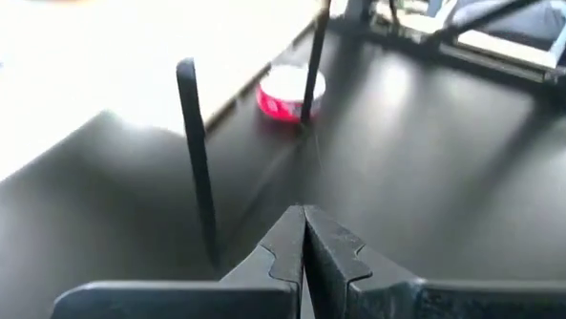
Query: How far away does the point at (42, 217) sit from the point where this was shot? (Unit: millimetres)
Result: It's 267 mm away.
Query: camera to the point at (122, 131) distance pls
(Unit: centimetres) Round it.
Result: Roughly 35 cm.
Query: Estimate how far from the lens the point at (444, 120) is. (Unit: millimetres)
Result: Somewhere near 427 mm.
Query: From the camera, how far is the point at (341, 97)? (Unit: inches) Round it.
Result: Around 17 in.
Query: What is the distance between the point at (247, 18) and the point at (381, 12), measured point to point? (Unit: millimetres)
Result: About 445 mm, straight-line.
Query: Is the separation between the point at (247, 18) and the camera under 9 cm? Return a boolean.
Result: False
